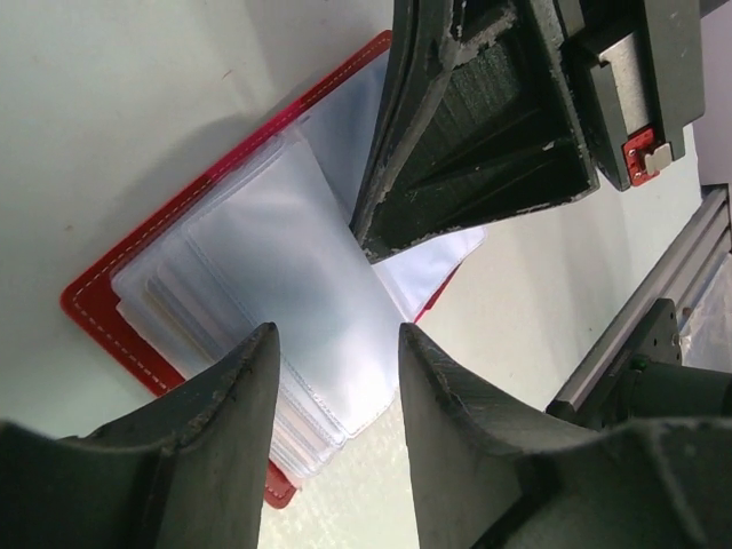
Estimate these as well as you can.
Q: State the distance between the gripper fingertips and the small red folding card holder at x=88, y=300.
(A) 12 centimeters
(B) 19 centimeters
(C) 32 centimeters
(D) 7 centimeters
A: D
